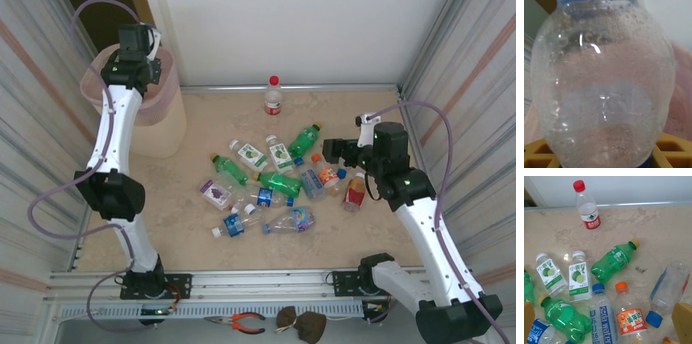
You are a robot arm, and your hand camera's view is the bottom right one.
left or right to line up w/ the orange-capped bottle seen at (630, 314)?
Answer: From what I can see, right.
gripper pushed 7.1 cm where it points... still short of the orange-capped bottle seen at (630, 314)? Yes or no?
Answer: yes
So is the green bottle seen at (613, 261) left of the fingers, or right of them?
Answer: That's right.
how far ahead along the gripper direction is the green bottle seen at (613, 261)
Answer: 25.3 cm ahead.
